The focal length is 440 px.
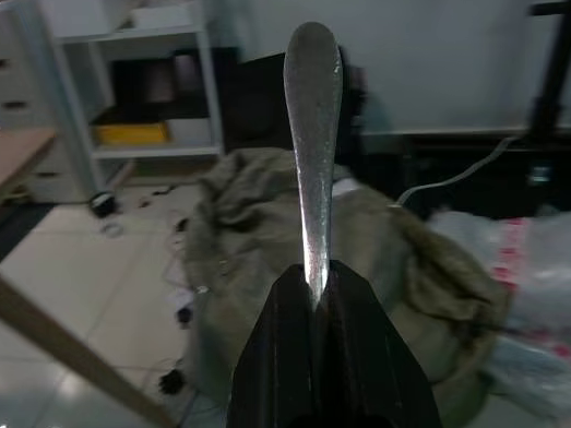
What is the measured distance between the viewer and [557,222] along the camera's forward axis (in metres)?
0.98

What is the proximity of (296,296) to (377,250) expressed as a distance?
652mm

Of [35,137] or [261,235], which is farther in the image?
[261,235]

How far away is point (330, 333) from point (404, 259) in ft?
2.27

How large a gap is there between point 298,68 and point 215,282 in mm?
662

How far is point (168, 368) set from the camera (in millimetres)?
1062

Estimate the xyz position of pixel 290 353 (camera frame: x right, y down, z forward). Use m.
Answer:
(0.001, 0.022, 0.073)

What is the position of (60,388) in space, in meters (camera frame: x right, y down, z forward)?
(-0.532, 0.411, 1.028)

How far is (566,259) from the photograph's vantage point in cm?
89.6

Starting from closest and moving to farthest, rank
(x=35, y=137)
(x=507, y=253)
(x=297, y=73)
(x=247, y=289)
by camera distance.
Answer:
(x=297, y=73)
(x=35, y=137)
(x=247, y=289)
(x=507, y=253)

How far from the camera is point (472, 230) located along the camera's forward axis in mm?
1041

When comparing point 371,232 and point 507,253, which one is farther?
point 507,253

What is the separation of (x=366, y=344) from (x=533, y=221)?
111.5cm

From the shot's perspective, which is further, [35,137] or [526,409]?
[526,409]

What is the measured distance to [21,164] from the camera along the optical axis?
0.47 m

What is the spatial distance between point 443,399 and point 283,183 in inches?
17.42

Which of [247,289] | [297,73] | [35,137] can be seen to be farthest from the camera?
[247,289]

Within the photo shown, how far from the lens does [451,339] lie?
713 millimetres

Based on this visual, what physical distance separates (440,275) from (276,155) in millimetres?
358

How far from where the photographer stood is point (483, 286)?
2.390 feet

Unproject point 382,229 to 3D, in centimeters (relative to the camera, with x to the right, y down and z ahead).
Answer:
(15.7, 2.5, 74.0)

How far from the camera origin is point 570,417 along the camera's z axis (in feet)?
2.96

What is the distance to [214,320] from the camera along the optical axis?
28.26 inches
